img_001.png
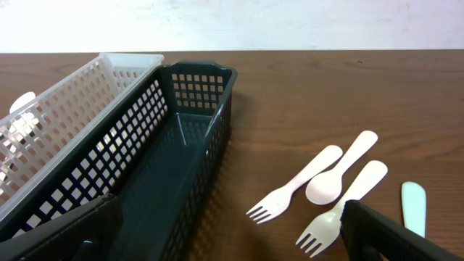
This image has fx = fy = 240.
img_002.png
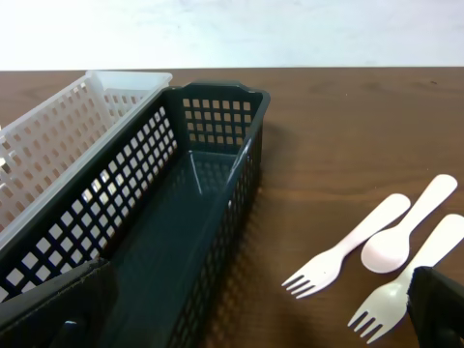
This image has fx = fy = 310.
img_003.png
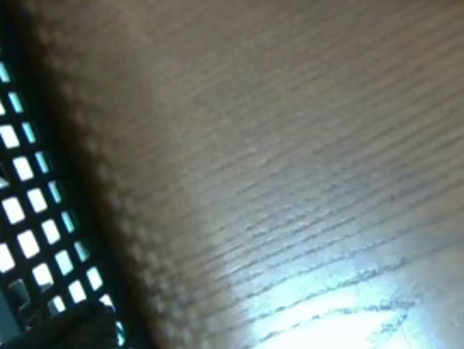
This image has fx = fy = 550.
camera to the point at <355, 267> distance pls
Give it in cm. 22.8 cm
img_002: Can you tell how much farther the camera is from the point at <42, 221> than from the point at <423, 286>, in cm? 14.5 cm
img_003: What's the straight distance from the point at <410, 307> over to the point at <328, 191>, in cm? 6.0 cm
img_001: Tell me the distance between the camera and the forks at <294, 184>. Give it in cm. 27.6 cm
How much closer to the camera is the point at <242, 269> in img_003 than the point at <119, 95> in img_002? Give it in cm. 17.0 cm
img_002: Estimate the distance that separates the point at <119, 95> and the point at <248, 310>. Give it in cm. 30.8 cm
